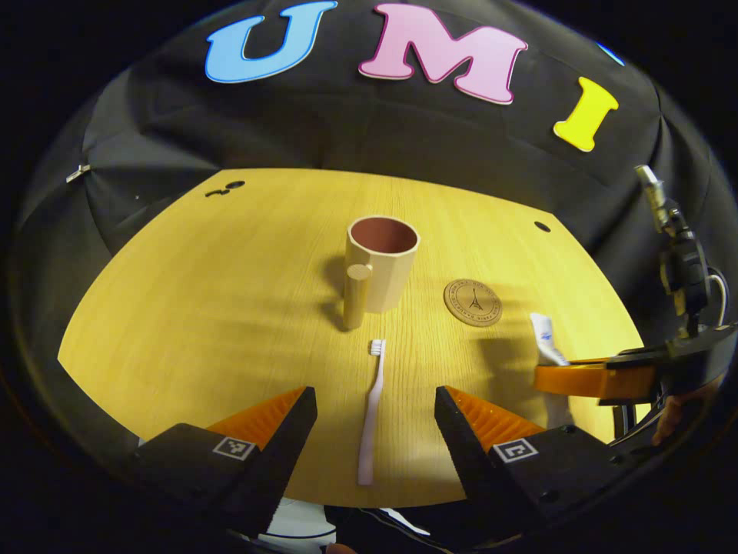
1. whats closer to the camera point <518, 377> or point <191, 371>
point <191, 371>
2. camera to the toothbrush at pixel <372, 416> distance pls
Use centimeters. Just the number.
20.6
3. Is point <468, 425> or point <582, 221> the nearer one?
point <468, 425>
4. Check: point <189, 396> nearer than 40cm to camera? Return a boolean.
True
5. How far from the camera would you say point <218, 372> is? Use centimeters. Just the number.
21.8
